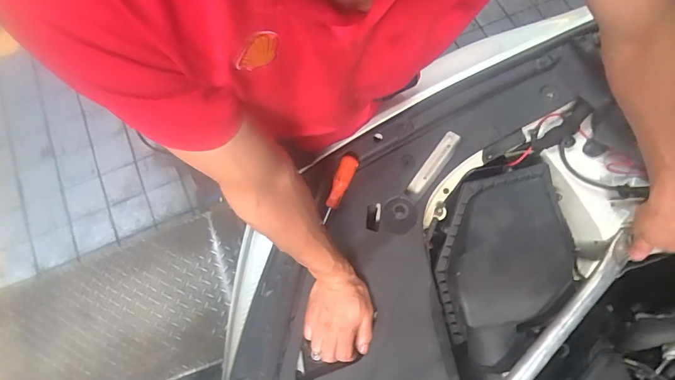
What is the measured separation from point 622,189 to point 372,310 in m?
0.458

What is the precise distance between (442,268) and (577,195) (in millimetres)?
260

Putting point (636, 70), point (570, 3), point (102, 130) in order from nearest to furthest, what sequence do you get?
point (636, 70), point (102, 130), point (570, 3)

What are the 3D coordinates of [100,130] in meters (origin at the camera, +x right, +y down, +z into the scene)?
(-1.025, -0.257, 1.791)

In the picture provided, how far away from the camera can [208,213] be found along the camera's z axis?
150.2 centimetres

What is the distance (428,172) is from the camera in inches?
29.71

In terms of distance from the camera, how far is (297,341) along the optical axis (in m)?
0.690

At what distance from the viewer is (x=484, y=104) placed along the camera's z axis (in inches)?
29.52

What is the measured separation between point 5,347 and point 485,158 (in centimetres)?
174.7

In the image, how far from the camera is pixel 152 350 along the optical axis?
139.6 cm

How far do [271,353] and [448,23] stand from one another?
1.831 ft

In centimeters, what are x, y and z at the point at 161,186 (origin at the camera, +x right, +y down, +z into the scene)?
(-71.9, -1.4, 169.2)

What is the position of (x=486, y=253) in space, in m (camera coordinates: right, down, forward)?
(0.236, 0.101, 0.656)

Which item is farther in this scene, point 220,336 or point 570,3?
point 570,3

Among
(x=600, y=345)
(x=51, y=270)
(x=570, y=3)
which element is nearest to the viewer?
(x=600, y=345)

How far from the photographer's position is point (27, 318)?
1.509m

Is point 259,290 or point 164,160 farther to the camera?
point 164,160

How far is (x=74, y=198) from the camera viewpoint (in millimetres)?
1695

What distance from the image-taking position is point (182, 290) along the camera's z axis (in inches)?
55.86

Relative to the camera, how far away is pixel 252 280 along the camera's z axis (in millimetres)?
775

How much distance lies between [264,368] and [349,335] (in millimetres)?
156

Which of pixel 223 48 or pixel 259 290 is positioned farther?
pixel 259 290

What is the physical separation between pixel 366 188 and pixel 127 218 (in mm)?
1298
